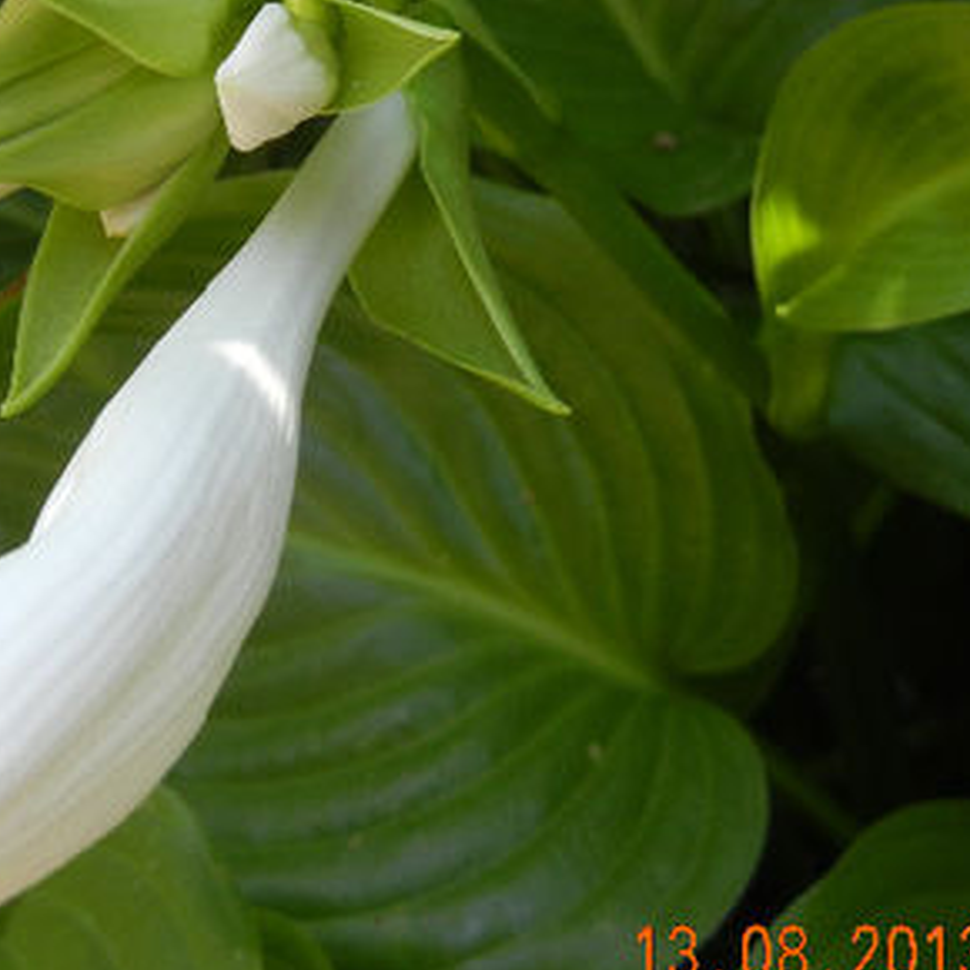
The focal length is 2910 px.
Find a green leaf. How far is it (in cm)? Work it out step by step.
Pixel: (449, 630)
Endpoints: (108, 316), (730, 898)
Apparent size = √((730 - 108)² + (898 - 316)²) = 852 px
Real size ≈ 12.6 cm
Depth = focal length × real size / apparent size = 2910 × 12.6 / 852 = 43.0 cm
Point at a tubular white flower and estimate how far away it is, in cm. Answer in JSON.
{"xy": [55, 633], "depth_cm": 28.2}
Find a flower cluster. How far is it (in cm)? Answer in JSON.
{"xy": [162, 453], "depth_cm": 29.9}
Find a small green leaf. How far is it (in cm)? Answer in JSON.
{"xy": [958, 158], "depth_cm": 38.7}
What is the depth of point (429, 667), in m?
0.435
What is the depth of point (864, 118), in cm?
39.7
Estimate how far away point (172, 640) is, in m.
0.289
